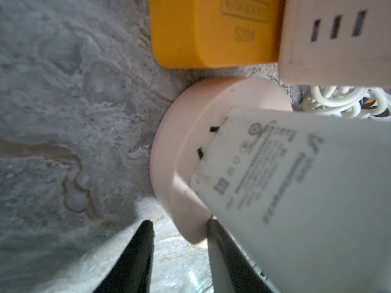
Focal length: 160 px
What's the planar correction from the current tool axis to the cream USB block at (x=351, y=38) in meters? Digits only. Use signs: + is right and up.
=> (0.064, 0.092)
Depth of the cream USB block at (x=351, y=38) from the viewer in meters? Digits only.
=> 0.062
